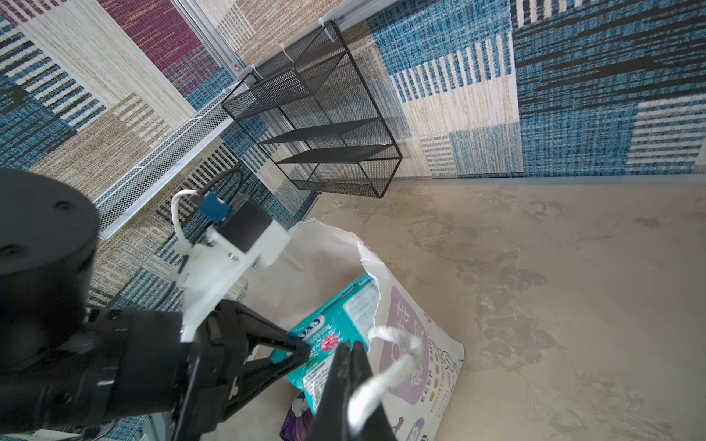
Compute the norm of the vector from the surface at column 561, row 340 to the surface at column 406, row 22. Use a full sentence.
Between the surface at column 561, row 340 and the surface at column 406, row 22, the distance is 50.2 centimetres.
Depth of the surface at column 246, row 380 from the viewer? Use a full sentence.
The depth of the surface at column 246, row 380 is 18.9 centimetres.
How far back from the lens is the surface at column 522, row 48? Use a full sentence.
The surface at column 522, row 48 lies at roughly 37.1 centimetres from the camera.
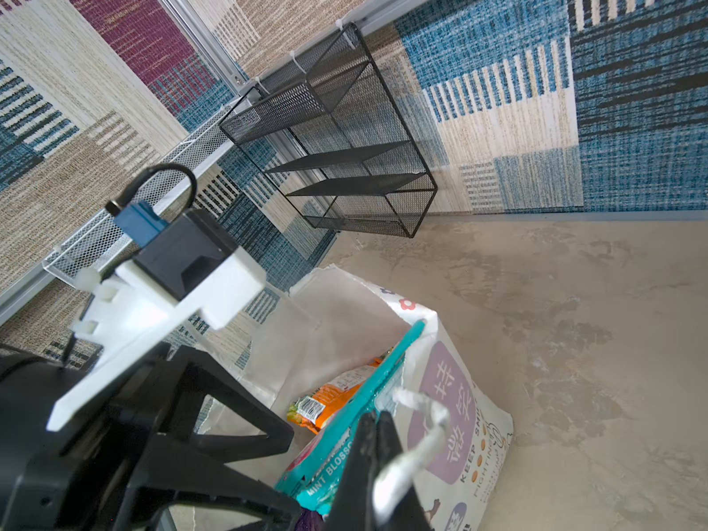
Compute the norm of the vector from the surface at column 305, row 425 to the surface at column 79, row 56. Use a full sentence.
Between the surface at column 305, row 425 and the surface at column 79, row 56, the distance is 69.7 centimetres.
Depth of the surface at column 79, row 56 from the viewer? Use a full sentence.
The depth of the surface at column 79, row 56 is 55.0 centimetres.
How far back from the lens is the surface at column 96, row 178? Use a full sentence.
The surface at column 96, row 178 lies at roughly 58.1 centimetres from the camera.
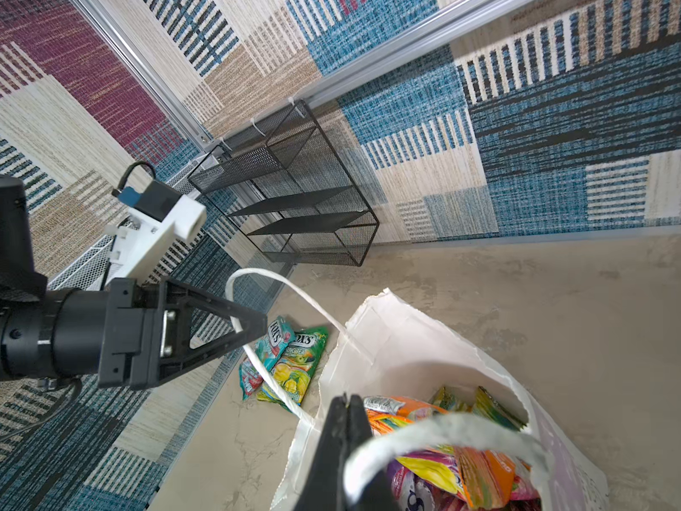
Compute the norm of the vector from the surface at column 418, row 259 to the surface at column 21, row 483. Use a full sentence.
Between the surface at column 418, row 259 and the surface at column 21, row 483, the distance is 85.4 centimetres.
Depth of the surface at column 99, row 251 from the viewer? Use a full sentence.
The depth of the surface at column 99, row 251 is 59.3 centimetres.
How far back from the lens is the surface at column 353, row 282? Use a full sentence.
The surface at column 353, row 282 lies at roughly 71.9 centimetres from the camera.
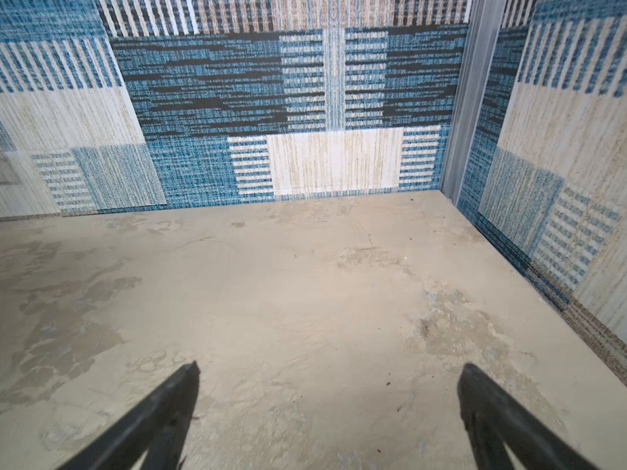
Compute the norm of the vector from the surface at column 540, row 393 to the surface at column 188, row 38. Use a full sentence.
Between the surface at column 540, row 393 and the surface at column 188, row 38, the distance is 58.3 centimetres.
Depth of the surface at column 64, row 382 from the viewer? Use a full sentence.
The depth of the surface at column 64, row 382 is 24.6 centimetres.
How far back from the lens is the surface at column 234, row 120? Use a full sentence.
The surface at column 234, row 120 lies at roughly 47.0 centimetres from the camera.
